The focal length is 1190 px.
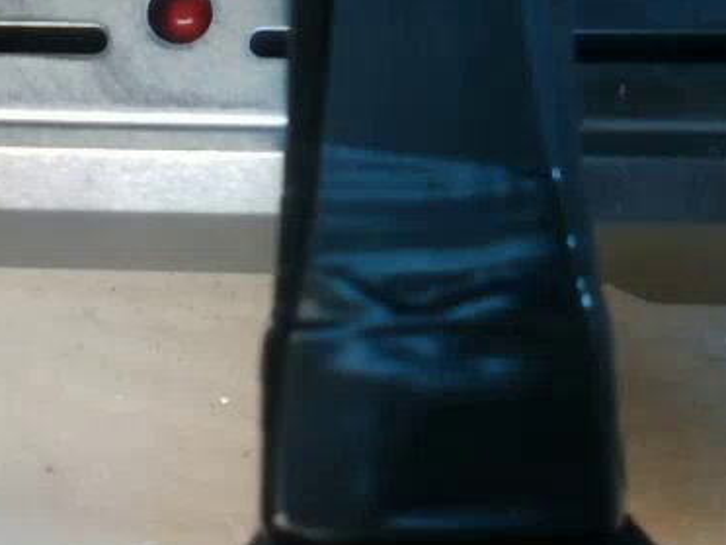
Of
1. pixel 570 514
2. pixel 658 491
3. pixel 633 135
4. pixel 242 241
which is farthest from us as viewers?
pixel 658 491

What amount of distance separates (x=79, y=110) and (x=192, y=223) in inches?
1.05

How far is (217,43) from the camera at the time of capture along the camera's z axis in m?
0.204

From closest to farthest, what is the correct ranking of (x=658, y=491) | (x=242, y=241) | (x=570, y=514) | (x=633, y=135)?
1. (x=570, y=514)
2. (x=633, y=135)
3. (x=242, y=241)
4. (x=658, y=491)

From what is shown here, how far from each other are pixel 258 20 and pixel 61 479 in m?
0.109

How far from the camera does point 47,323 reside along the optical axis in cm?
25.8

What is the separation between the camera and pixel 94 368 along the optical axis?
0.840 feet

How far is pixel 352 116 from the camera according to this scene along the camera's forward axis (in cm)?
9.2

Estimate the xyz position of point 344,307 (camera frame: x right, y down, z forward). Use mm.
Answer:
(-1, 3, 89)

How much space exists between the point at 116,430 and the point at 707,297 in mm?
125

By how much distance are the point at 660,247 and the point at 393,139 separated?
0.126m

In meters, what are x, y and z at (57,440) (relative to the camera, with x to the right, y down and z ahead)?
(-0.064, 0.035, 0.255)

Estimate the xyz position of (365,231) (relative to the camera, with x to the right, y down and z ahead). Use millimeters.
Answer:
(0, -3, 90)

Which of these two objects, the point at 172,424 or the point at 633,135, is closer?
the point at 633,135

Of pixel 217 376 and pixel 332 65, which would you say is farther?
pixel 217 376

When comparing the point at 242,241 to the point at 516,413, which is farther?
the point at 242,241

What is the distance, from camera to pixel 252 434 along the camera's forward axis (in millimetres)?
251

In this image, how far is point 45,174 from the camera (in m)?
0.207

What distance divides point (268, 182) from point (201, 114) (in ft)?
0.052

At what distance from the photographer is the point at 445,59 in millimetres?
93

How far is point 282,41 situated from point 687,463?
0.119 meters

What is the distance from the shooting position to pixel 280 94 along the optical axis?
0.202 metres

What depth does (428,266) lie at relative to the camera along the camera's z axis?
9.0 cm
